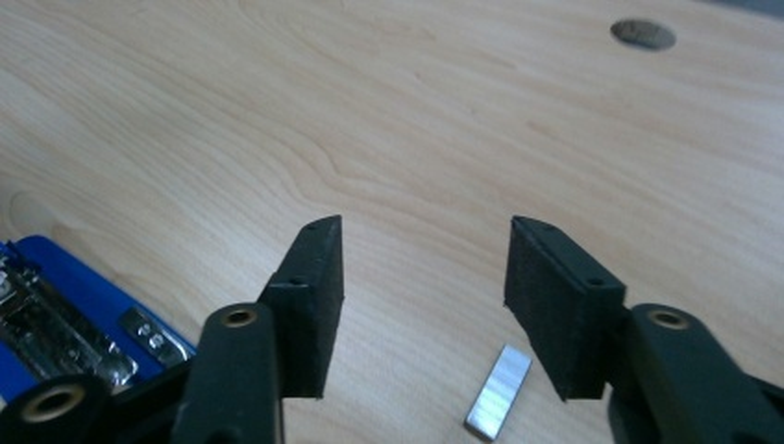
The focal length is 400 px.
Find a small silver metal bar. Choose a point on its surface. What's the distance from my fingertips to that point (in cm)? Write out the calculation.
Where the fingertips would meet: pixel (422, 245), depth: about 11.2 cm
Small silver metal bar: pixel (500, 391), depth: about 15.5 cm
Forward = object depth - fingertip depth = 15.5 - 11.2 = 4.3 cm
Right of the fingertips: about 3.4 cm
Down from the fingertips: about 5.9 cm
Total distance = sqrt(forward^2 + right^2 + down^2) = sqrt(4.3^2 + 3.4^2 + 5.9^2) = 8.1 cm
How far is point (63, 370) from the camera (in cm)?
15.0
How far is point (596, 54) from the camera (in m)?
0.304
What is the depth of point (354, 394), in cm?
16.4
